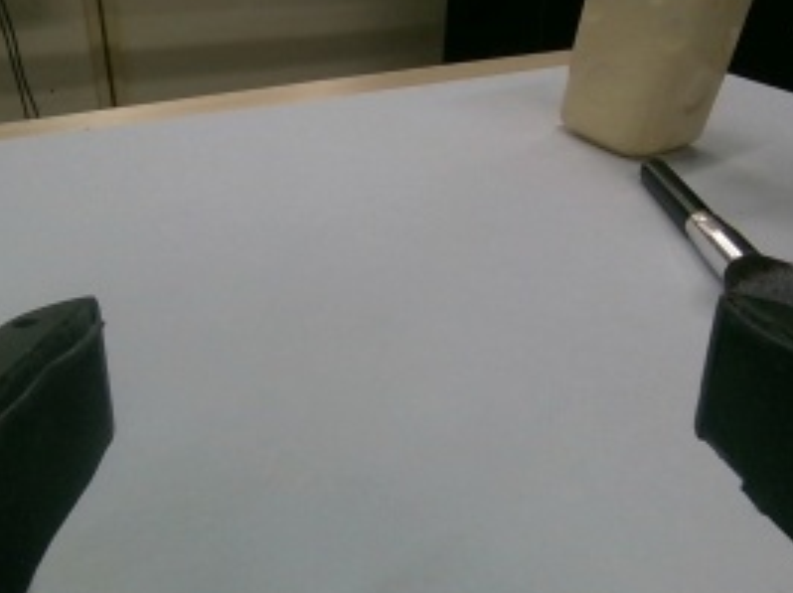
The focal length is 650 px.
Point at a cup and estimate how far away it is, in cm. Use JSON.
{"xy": [657, 31], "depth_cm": 39.5}
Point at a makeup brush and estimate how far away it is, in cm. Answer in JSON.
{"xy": [758, 275], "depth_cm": 28.1}
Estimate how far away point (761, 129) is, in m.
0.506
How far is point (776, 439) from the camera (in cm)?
8.0
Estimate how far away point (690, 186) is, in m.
0.412
